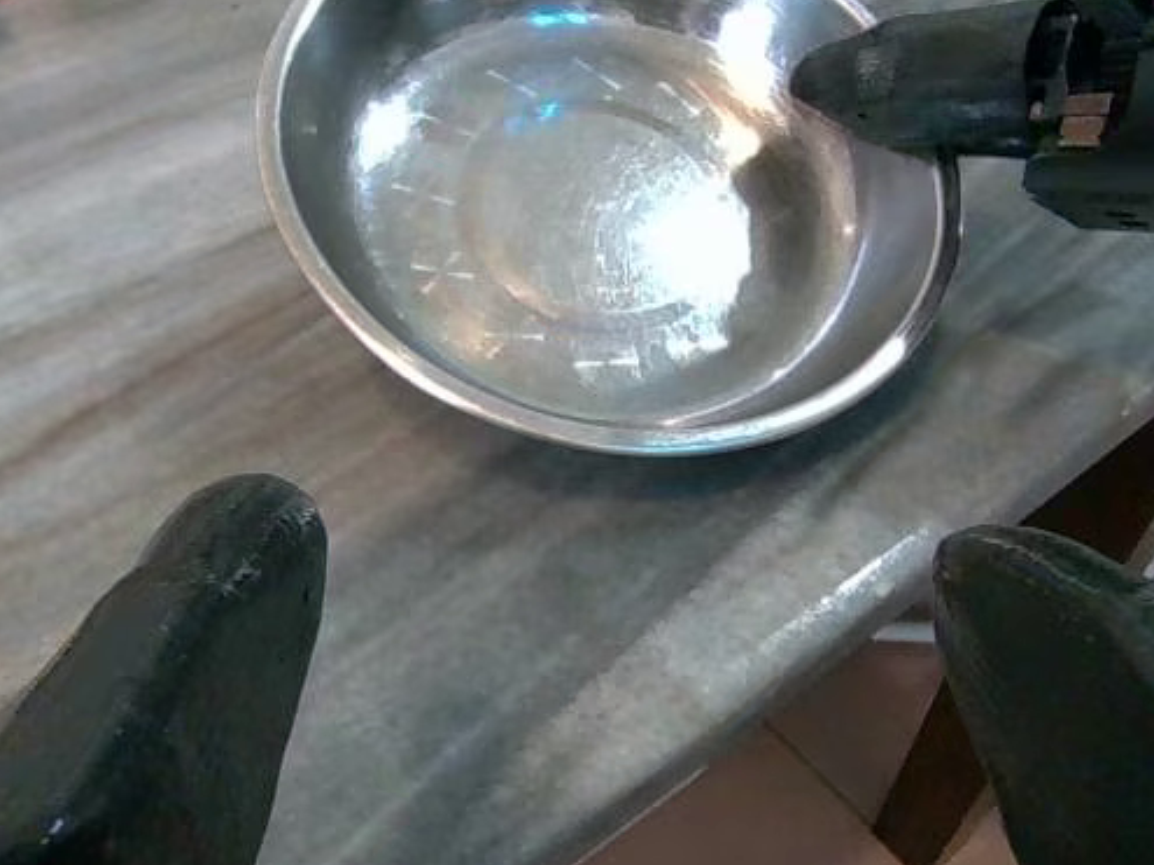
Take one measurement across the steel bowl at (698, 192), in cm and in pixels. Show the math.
Physical span ≈ 15.7 cm
Opposite edges: (269, 192), (957, 192)
Apparent span = 957 - 269 = 688 px
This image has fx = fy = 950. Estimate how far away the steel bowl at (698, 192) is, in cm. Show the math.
Distance from the camera = focal length * physical span / apparent span = 950 * 15.7 / 688 = 21.7 cm
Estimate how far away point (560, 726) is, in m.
0.15
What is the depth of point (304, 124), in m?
0.21
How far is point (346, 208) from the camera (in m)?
0.22
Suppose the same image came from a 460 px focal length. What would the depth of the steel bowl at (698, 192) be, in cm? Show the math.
Distance from the camera = focal length * physical span / apparent span = 460 * 15.7 / 688 = 10.5 cm
